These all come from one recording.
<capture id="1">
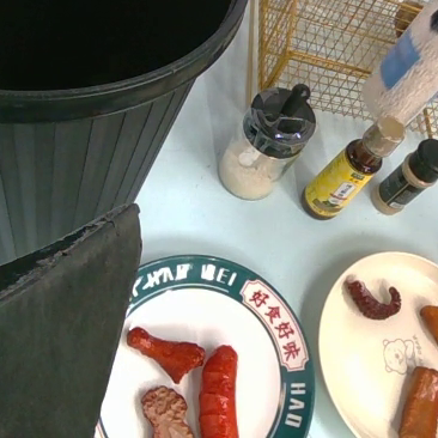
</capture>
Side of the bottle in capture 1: right.
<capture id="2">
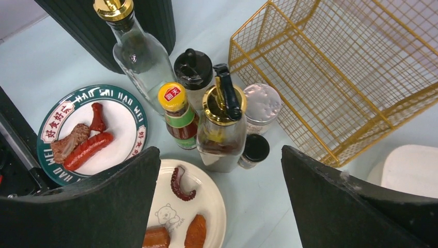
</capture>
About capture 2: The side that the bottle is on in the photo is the left.
